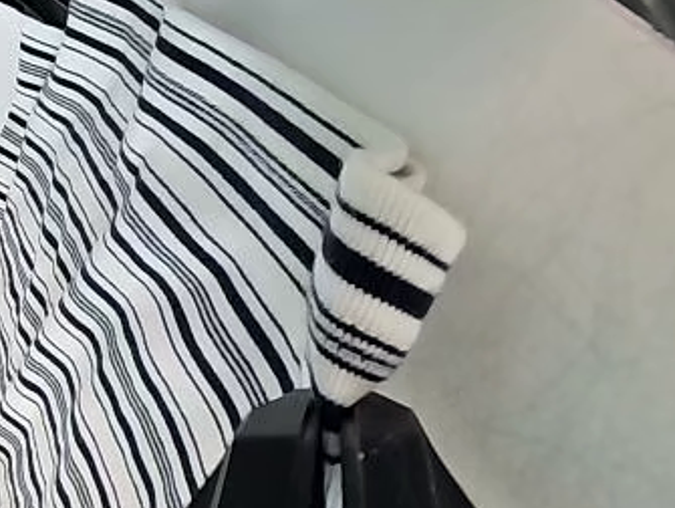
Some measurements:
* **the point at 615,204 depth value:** 4.1 inches
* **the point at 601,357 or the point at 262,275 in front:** the point at 601,357
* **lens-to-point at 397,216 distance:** 3.3 inches
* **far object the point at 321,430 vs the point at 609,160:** the point at 609,160
